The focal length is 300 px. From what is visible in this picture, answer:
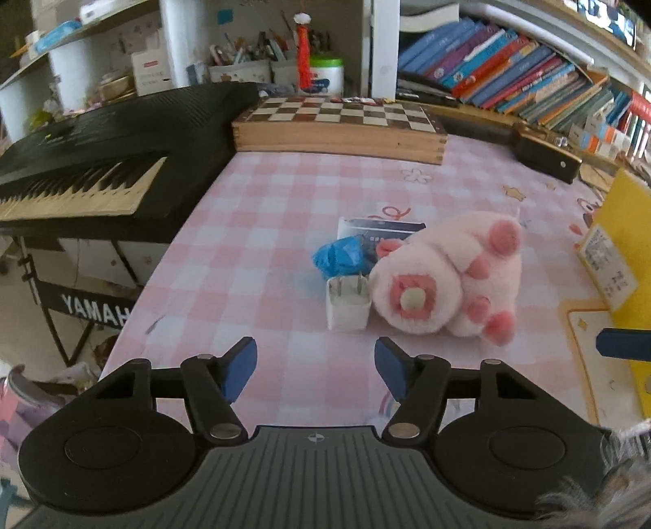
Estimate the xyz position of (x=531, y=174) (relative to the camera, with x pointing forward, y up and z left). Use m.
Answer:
(0.380, 0.154, -0.348)

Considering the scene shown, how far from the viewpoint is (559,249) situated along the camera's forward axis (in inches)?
10.23

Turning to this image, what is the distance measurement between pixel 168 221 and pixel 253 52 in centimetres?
49.7

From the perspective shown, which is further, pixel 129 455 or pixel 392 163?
pixel 392 163

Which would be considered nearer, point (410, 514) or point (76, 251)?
point (410, 514)

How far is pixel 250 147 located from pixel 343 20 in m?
0.468

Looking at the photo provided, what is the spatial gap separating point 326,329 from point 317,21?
71.1 centimetres

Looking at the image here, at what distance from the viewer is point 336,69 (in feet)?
1.585

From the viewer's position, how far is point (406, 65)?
46.1 centimetres

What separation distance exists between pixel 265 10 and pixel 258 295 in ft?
2.411

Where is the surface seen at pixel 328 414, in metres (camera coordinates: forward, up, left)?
(0.165, -0.084, -0.008)

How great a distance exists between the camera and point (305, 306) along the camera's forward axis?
0.220 meters

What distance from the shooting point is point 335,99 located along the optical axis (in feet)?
1.411

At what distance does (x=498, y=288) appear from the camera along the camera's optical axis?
16.2 centimetres

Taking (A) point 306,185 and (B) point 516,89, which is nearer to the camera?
(A) point 306,185

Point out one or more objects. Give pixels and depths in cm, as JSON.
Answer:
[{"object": "crumpled blue wrapper", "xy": [340, 256], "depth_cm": 19.9}, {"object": "white plug", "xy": [348, 301], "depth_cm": 18.8}, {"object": "flat card", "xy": [379, 230], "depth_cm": 22.5}, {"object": "pink plush", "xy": [448, 277], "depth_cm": 16.2}]

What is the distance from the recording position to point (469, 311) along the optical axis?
0.166 metres

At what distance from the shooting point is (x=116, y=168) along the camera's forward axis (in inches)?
14.24
